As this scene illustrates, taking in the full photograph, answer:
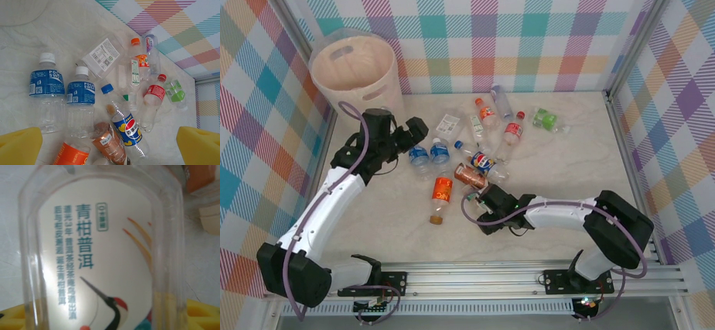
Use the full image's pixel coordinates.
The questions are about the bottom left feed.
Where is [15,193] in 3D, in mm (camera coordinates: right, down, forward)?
(-67, -40, 97)

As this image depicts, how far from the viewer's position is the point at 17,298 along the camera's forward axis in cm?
9.8

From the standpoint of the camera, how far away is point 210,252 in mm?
92

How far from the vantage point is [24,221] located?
0.096m

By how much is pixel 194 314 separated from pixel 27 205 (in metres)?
0.122

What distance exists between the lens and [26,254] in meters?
0.097

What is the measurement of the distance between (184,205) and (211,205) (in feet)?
0.065

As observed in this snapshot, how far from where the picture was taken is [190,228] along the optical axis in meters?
0.092

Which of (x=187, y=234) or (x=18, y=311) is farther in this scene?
(x=187, y=234)

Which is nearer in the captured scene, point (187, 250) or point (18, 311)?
point (18, 311)

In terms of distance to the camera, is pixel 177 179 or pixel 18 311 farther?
pixel 177 179

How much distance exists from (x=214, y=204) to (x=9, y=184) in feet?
0.435

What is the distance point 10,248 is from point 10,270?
0.016 metres

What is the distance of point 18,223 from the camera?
9.7cm

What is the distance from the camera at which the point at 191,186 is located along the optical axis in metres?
0.078

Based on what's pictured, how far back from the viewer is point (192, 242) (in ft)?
0.304

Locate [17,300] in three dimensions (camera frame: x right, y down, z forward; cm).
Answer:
(-6.7, 3.9, 9.8)
